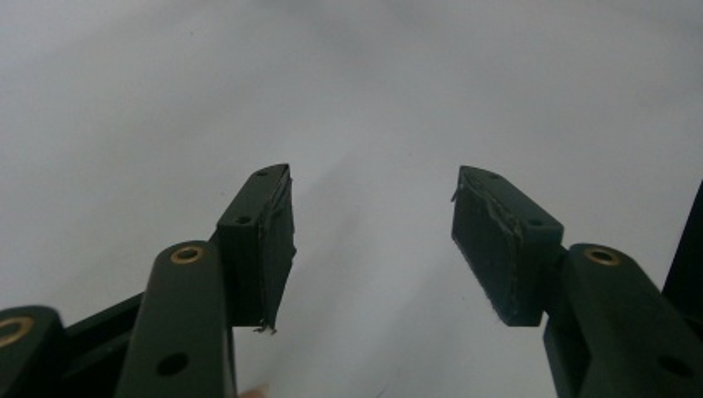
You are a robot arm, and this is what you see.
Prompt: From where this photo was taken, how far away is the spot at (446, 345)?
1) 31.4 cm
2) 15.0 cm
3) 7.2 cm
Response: 2

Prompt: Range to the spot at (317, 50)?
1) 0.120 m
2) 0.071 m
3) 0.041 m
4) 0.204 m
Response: 4

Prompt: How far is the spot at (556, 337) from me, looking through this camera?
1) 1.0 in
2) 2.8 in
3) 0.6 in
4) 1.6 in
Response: 2

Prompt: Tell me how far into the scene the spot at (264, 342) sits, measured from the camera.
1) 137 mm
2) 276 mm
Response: 1

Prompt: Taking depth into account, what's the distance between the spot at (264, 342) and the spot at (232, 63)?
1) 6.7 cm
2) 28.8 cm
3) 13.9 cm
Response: 3

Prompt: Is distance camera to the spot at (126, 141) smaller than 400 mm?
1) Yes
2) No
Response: 1

